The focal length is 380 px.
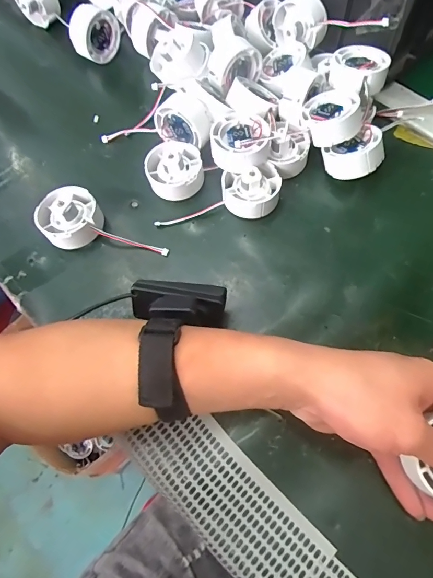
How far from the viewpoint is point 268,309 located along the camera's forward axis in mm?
319

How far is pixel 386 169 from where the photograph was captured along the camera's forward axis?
377mm

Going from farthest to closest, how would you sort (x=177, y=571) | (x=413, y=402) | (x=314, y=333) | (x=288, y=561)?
(x=177, y=571), (x=314, y=333), (x=288, y=561), (x=413, y=402)

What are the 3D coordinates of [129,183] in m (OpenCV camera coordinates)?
(-0.089, -0.108, 0.394)

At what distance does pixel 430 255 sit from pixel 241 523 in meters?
0.263

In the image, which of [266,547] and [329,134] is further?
[329,134]

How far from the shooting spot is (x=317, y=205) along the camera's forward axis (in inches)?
14.59

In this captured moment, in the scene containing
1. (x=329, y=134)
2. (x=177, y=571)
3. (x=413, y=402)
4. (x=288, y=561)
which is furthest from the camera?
(x=177, y=571)

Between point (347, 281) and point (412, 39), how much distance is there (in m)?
0.281

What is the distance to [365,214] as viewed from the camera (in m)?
0.360

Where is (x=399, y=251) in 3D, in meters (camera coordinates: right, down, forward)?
(0.162, -0.034, 0.334)

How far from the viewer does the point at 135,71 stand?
49.2cm

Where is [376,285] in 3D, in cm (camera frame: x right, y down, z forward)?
(13.6, -0.3, 32.1)

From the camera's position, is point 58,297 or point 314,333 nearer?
point 314,333

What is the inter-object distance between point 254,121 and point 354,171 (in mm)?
104

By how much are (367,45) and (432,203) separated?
0.595 ft

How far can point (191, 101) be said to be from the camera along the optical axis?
1.169ft

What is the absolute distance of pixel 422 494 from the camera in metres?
0.253

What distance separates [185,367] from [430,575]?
0.206m

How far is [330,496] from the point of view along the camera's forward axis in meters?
0.269

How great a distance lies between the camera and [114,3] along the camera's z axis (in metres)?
0.460

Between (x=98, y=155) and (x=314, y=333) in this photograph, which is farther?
(x=98, y=155)

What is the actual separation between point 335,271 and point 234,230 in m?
0.100
